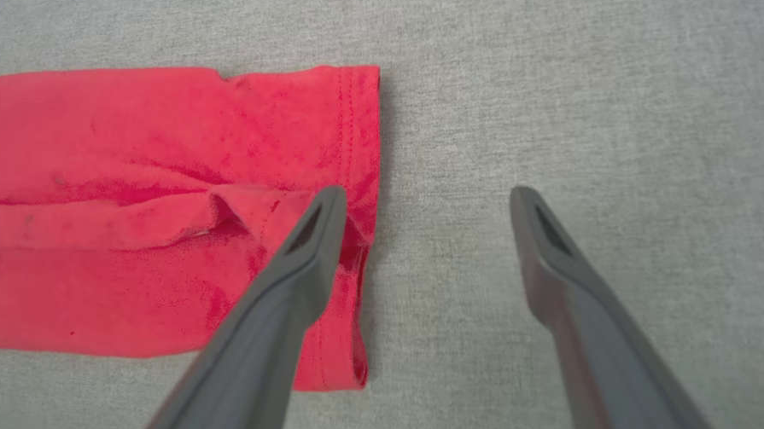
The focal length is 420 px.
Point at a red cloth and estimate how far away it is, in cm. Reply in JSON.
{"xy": [96, 192], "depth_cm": 19.4}
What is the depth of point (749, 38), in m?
0.16
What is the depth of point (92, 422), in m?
0.20
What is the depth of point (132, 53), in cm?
22.0
